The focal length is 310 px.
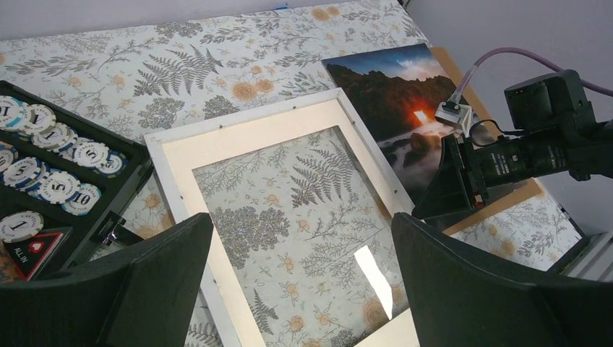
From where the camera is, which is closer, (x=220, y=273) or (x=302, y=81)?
(x=220, y=273)

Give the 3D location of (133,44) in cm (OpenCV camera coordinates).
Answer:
(-29.2, -22.1, 51.4)

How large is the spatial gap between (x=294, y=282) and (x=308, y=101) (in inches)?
11.68

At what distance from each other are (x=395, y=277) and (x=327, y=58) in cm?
43.5

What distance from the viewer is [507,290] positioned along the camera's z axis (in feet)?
0.212

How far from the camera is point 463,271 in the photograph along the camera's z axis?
0.082 meters

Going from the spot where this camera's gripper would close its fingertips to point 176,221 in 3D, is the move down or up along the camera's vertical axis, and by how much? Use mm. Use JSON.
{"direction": "down", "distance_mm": 38}

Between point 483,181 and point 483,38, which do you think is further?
point 483,38

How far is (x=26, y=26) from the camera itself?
1.489ft

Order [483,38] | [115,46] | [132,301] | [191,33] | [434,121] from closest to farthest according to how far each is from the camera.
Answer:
[132,301]
[115,46]
[191,33]
[434,121]
[483,38]

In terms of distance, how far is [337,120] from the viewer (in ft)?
1.820

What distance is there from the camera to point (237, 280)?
0.401 m

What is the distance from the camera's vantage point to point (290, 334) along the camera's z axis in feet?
1.300

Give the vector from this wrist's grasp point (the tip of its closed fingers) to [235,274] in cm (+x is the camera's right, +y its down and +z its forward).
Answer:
(-9.3, 11.0, 25.9)

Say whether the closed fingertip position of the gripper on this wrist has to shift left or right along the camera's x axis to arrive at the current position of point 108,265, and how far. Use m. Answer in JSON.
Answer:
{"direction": "left", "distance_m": 0.051}

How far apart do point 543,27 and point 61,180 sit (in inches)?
33.63

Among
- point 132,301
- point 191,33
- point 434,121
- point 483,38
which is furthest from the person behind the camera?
point 483,38

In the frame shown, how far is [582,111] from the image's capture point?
334mm

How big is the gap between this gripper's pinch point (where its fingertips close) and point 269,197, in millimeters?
323

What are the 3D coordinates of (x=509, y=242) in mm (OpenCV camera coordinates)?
(370, 120, 564)

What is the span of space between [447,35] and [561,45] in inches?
9.82

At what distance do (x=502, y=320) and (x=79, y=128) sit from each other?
46.3 cm

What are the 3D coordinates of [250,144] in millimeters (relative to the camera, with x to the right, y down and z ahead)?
(-91, -52, 492)

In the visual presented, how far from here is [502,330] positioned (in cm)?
6.7

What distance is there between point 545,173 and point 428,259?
35.1 centimetres

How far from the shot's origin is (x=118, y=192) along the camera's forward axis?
35.9 centimetres

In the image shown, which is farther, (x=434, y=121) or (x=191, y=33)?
(x=434, y=121)
